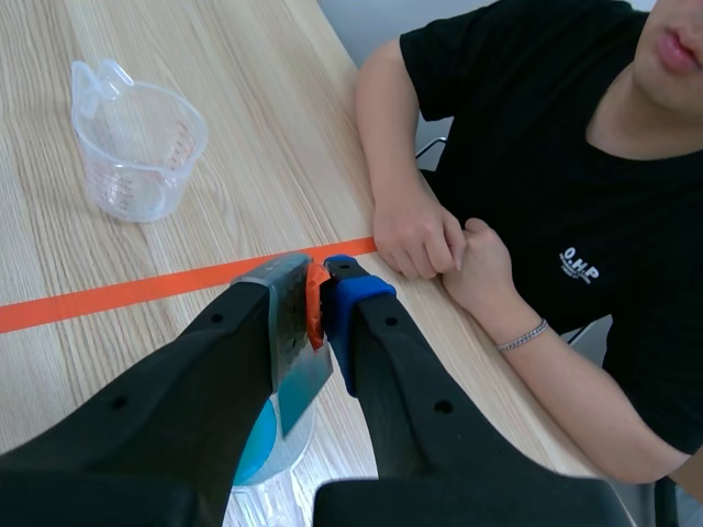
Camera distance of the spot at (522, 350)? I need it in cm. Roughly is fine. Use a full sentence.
From the lens, the spot at (522, 350) is about 49 cm away.
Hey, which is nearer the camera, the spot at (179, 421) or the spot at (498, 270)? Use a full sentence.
Of the spot at (179, 421) and the spot at (498, 270), the shallower in depth is the spot at (179, 421).
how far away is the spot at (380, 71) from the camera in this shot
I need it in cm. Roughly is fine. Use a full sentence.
From the lens, the spot at (380, 71) is about 59 cm away.
